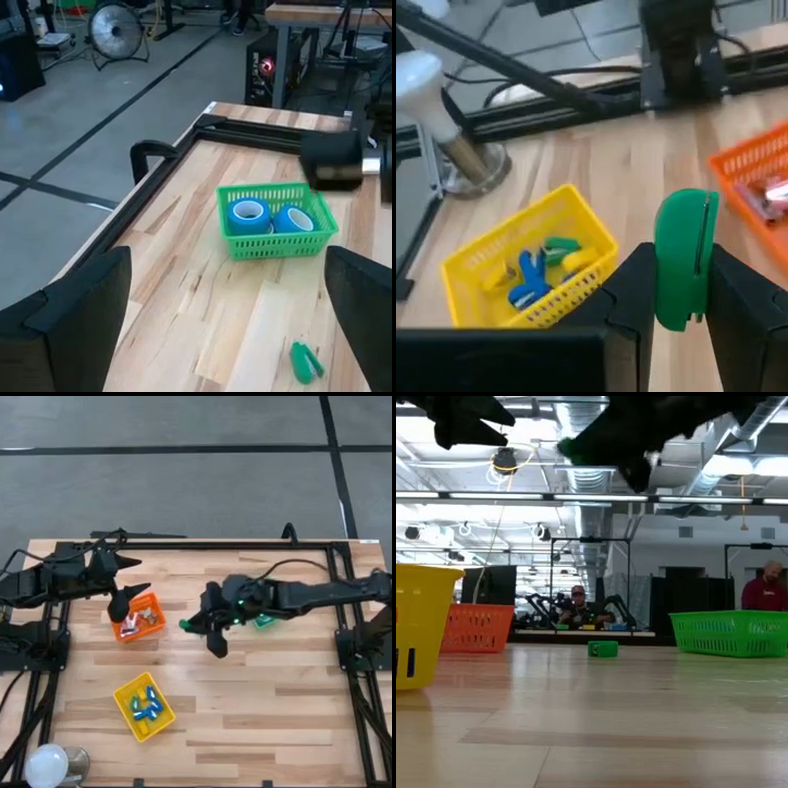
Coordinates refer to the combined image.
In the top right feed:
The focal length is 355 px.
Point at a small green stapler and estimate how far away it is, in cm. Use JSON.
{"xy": [684, 256], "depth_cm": 9.5}
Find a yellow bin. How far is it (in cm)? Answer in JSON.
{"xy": [471, 277], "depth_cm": 36.4}
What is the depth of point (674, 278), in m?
0.096
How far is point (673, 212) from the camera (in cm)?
9.6
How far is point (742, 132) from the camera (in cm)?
45.1
